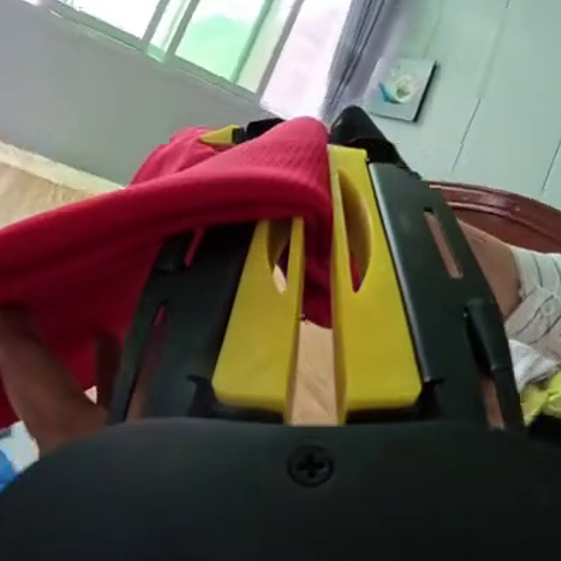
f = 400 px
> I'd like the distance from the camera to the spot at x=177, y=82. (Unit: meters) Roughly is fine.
3.06 m.
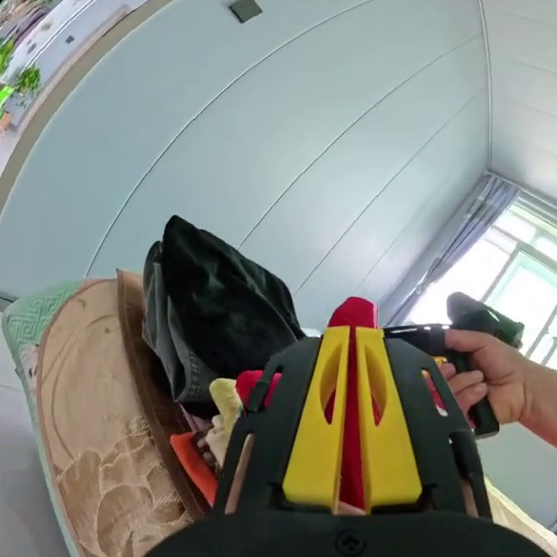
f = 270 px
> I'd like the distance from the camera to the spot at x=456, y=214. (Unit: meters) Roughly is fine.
3.45 m.
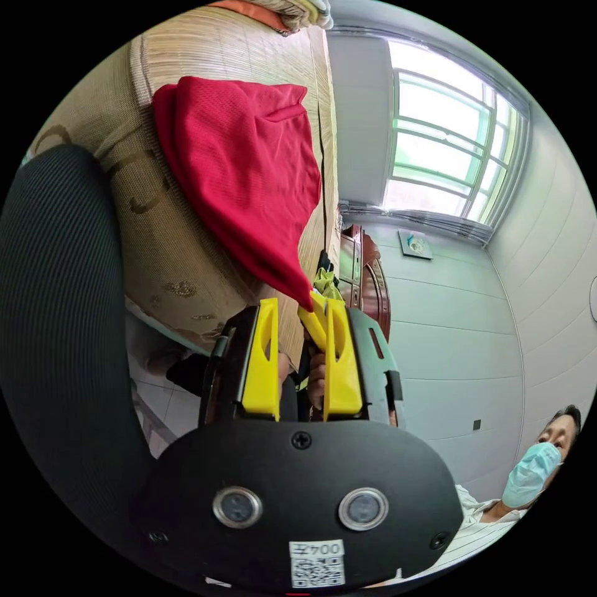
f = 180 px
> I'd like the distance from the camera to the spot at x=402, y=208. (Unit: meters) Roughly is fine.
3.01 m.
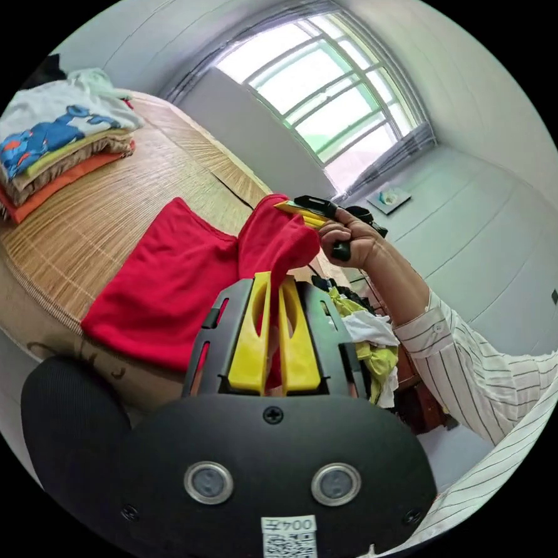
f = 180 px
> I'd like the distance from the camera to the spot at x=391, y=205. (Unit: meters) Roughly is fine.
2.69 m.
